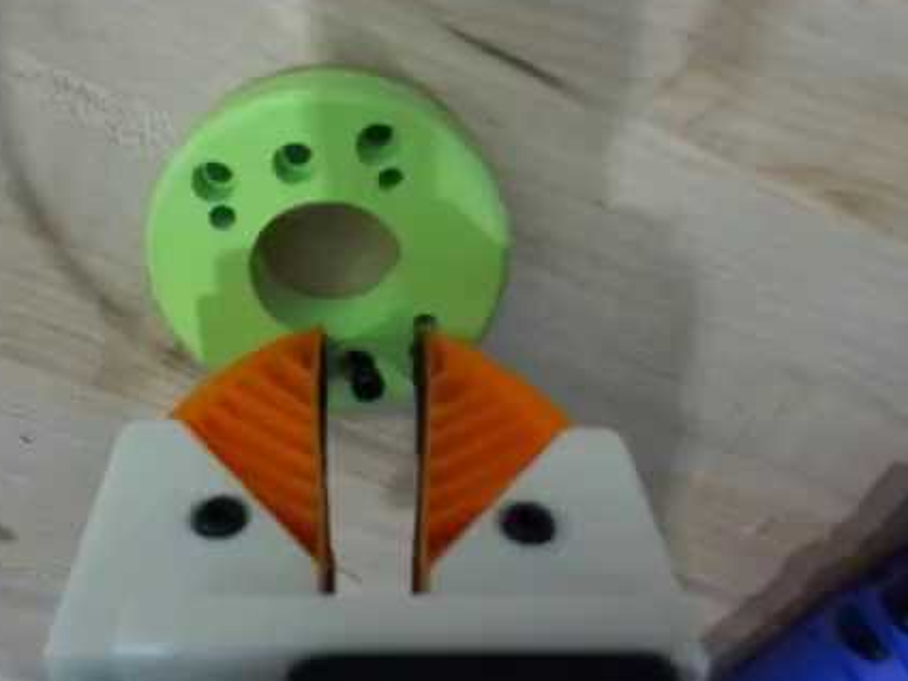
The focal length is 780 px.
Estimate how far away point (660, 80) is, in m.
0.183
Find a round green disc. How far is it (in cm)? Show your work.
Location: (324, 135)
Opposite edges: (160, 184), (502, 282)
Span in pixels = sqrt((502 - 160)**2 + (282 - 184)**2) = 356 px
True span ~ 8.4 cm
Depth = focal length * true span / span in pixels = 780 * 8.4 / 356 = 18.4 cm
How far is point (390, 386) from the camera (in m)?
0.213
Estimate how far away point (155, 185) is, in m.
0.201
